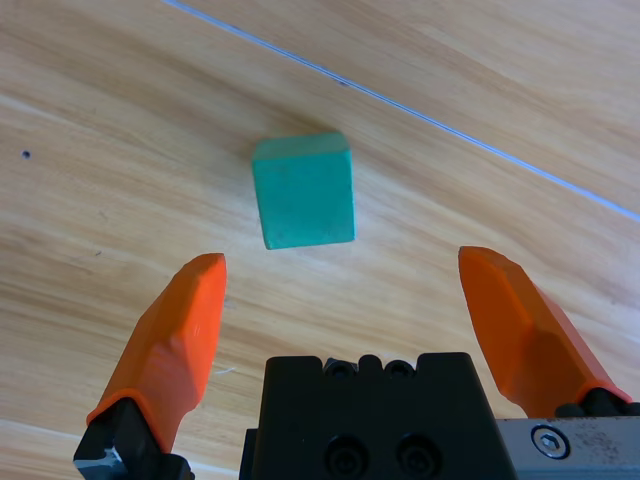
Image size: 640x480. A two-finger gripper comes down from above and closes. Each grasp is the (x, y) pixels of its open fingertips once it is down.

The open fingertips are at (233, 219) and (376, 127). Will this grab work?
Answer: Yes

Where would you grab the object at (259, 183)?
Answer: [[240, 188], [369, 173]]

